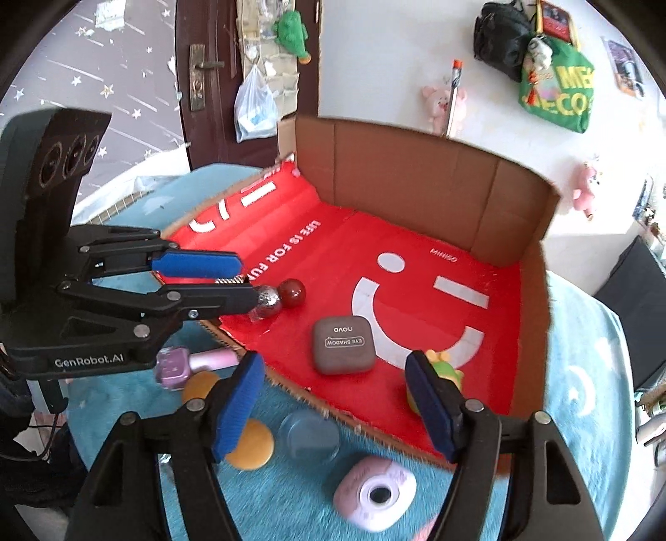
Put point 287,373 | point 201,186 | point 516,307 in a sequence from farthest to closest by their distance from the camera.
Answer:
1. point 201,186
2. point 516,307
3. point 287,373

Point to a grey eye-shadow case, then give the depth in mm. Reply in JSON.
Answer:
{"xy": [343, 346], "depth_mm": 189}

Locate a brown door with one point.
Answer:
[217, 75]

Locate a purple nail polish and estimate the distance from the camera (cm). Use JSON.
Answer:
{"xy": [187, 361], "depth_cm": 17.7}

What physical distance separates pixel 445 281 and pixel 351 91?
47.78 inches

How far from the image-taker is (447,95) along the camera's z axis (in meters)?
0.732

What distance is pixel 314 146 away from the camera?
12.69 inches

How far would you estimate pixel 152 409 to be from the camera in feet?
0.518

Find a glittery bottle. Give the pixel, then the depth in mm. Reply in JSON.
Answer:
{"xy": [267, 300], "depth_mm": 211}

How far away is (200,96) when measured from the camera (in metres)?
0.589

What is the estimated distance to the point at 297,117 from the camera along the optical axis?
1.002 feet

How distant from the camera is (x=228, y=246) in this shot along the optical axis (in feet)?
0.912

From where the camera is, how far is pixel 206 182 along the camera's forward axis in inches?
18.56

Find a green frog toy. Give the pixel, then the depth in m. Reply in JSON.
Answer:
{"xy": [447, 371], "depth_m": 0.154}

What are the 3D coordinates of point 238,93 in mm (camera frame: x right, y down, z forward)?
(-355, -731, 694)

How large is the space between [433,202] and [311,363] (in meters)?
0.234

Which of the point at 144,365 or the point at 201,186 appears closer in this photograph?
the point at 144,365

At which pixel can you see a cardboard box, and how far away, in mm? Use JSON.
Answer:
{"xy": [416, 166], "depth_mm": 267}

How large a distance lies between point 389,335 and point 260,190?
253mm

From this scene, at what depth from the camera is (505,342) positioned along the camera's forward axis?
0.192 m

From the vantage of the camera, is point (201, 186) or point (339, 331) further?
point (201, 186)

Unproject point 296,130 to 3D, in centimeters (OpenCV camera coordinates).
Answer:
(-5.5, -23.2, 31.9)

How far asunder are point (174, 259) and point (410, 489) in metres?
0.201
